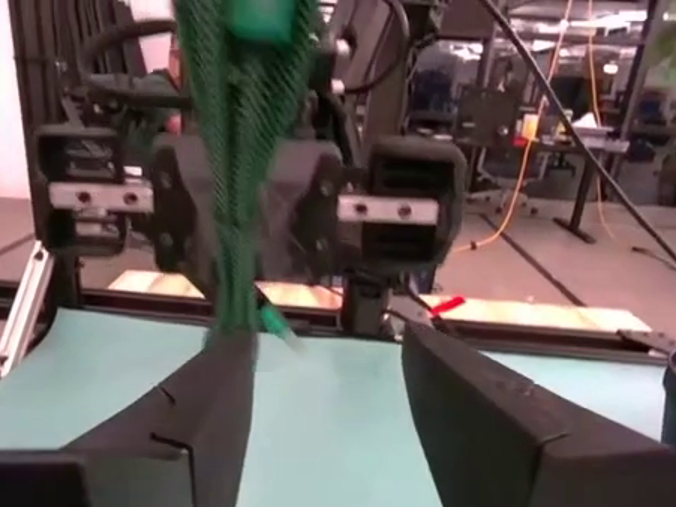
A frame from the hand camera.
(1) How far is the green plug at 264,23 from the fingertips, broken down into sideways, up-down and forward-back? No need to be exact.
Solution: Estimate: 2 cm left, 7 cm up and 0 cm forward.
